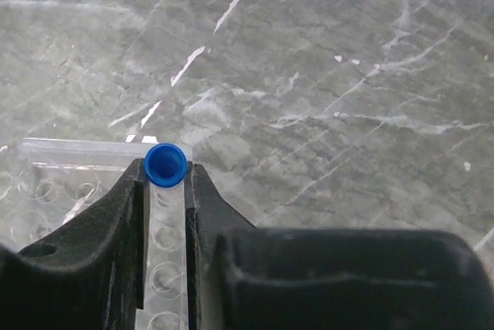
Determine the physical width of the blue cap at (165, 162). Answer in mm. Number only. 13
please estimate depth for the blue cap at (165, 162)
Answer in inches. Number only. 5
